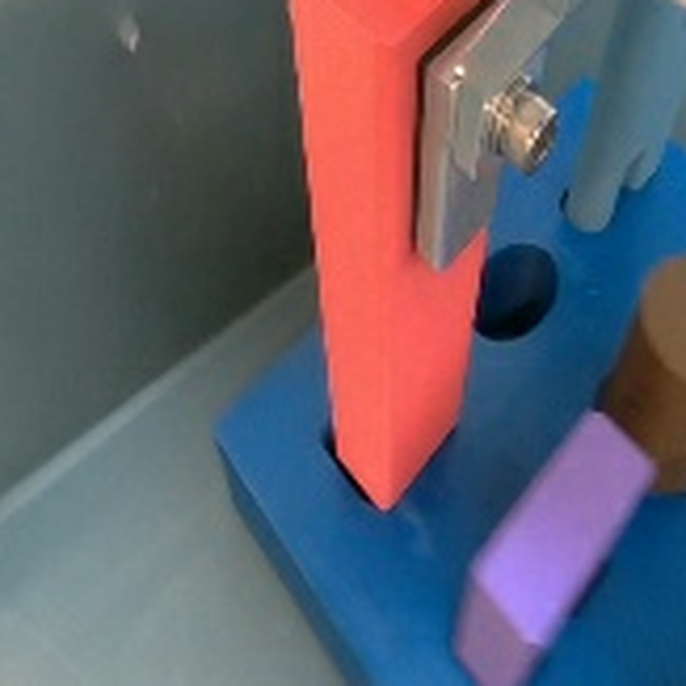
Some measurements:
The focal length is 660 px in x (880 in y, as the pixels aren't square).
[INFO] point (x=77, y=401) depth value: 29.1 cm.
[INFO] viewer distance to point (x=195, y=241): 29.5 cm.
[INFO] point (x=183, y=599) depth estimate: 26.7 cm.
